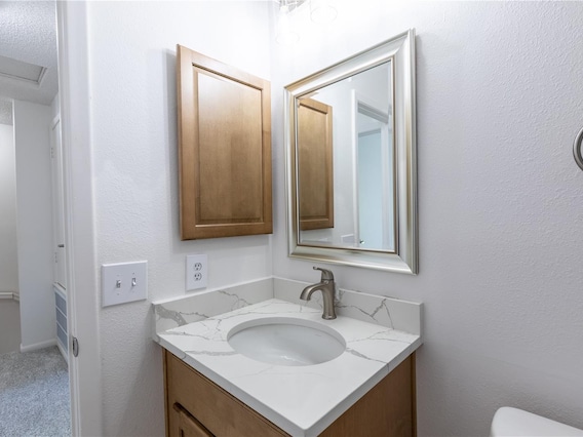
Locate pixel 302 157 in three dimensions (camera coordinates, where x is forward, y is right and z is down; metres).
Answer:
(1.24, 0.04, -0.25)

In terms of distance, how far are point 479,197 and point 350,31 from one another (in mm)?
725

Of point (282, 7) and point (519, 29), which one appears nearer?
point (519, 29)

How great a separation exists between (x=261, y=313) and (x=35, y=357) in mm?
2652

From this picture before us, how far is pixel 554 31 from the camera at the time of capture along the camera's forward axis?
70 cm

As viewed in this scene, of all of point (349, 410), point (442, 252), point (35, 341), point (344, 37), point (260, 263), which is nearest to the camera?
point (349, 410)

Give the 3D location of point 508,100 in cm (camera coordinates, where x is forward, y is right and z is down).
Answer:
(77, 55, -30)

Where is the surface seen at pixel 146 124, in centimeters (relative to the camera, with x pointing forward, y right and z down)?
(97, -48, -31)

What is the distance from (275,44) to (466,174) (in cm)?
99

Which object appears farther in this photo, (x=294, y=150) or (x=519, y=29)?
(x=294, y=150)

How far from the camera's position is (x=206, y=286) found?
112 centimetres

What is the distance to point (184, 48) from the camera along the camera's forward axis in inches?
40.2

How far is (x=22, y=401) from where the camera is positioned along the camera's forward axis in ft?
6.44

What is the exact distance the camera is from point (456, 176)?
0.85 metres

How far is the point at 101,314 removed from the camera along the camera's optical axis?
0.89 metres

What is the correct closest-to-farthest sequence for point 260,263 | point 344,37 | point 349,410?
point 349,410 < point 344,37 < point 260,263

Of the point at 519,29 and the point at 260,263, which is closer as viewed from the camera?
the point at 519,29

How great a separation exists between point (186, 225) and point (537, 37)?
110cm

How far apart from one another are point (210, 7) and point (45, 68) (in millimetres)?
1689

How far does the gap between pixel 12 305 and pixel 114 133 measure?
3.36m

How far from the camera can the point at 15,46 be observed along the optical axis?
1768 mm

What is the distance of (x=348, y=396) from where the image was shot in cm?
63

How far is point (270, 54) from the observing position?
1356mm
